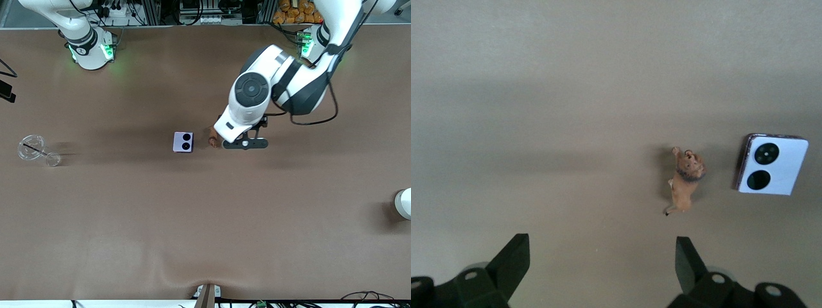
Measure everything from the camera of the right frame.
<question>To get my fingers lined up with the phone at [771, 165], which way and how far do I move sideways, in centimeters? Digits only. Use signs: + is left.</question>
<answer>-21.6</answer>
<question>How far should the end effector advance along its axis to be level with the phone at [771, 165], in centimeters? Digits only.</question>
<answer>17.3</answer>
